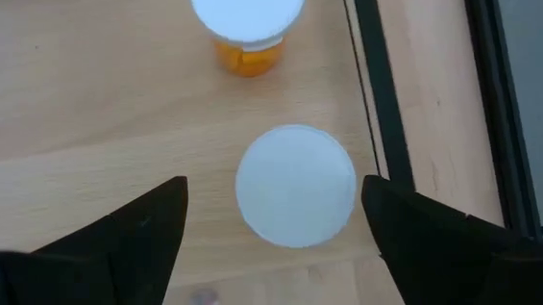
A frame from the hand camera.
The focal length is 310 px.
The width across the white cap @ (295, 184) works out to 4.5 centimetres.
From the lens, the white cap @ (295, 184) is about 11.1 centimetres away.
